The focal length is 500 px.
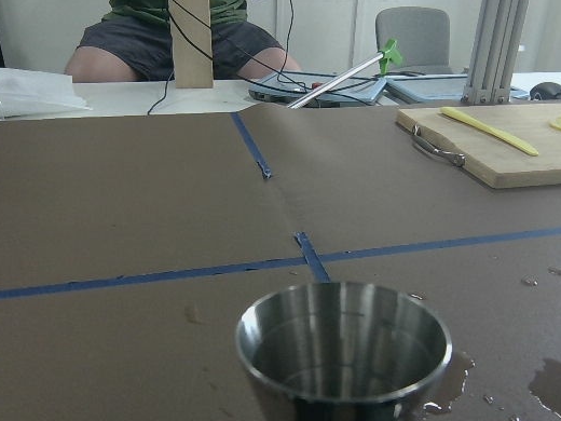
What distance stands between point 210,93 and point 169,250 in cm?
93.4

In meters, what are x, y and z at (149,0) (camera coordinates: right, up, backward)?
(-0.380, 0.610, -1.490)

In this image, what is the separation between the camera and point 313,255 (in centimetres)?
37.5

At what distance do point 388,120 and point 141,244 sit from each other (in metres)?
0.429

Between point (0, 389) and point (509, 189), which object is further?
point (509, 189)

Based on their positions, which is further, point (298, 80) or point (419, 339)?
point (298, 80)

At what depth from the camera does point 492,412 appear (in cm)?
24.2

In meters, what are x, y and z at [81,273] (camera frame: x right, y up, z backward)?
(-0.137, -0.044, -0.349)

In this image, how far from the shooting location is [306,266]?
1.183 feet

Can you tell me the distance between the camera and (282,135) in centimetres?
63.0

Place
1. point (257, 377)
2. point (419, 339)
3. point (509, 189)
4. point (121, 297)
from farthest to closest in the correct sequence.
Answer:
1. point (509, 189)
2. point (121, 297)
3. point (419, 339)
4. point (257, 377)

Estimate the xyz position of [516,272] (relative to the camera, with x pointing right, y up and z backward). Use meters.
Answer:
(0.170, -0.045, -0.356)

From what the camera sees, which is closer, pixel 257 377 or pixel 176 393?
pixel 257 377

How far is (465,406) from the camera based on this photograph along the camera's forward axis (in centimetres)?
24.6

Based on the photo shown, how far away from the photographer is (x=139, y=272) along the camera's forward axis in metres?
0.352

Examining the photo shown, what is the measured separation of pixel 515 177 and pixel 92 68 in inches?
47.01

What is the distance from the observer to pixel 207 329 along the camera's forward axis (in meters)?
0.298

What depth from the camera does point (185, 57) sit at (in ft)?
4.110

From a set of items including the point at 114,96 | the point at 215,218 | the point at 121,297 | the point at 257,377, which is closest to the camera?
the point at 257,377

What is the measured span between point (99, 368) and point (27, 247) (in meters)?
0.155

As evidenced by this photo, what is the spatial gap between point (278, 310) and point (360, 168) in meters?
0.373

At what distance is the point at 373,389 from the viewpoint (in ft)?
0.580

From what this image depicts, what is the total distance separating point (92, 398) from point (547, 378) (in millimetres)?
238
